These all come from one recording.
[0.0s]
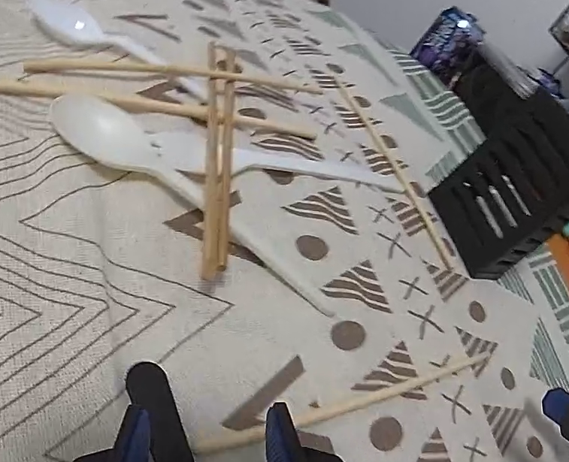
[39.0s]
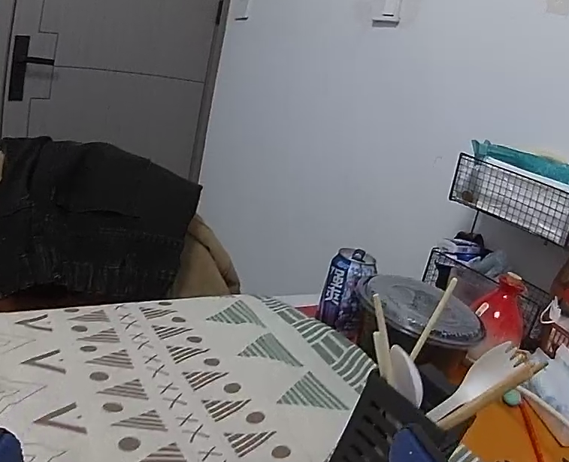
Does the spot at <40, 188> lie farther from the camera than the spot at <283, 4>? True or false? false
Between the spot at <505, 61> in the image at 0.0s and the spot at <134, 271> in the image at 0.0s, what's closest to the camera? the spot at <134, 271> in the image at 0.0s
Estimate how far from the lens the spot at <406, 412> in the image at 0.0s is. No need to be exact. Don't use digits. nineteen centimetres
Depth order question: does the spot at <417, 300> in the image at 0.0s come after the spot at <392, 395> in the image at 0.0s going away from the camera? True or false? true
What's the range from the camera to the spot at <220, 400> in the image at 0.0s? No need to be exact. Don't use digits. fifteen centimetres
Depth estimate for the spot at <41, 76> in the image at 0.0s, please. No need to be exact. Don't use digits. twenty centimetres
